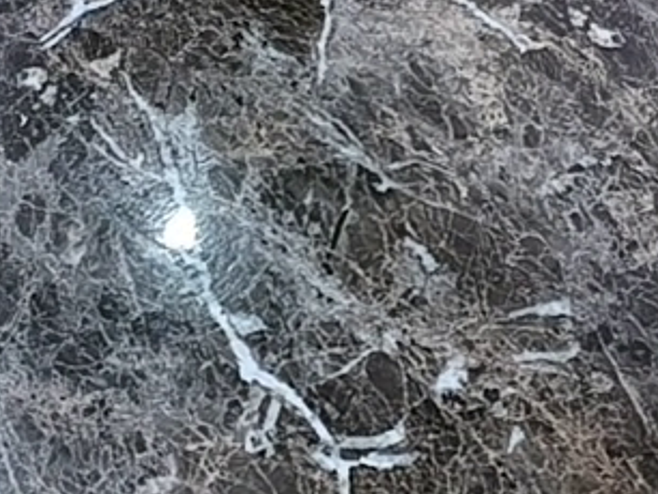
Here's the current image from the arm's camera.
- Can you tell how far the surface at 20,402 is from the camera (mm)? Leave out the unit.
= 257
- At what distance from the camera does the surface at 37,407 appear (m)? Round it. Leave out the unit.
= 0.26
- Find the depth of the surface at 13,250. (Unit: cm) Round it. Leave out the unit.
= 28
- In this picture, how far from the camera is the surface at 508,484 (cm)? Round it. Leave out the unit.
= 23
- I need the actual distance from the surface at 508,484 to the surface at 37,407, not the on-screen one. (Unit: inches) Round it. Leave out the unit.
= 7
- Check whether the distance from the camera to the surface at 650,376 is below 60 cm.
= yes
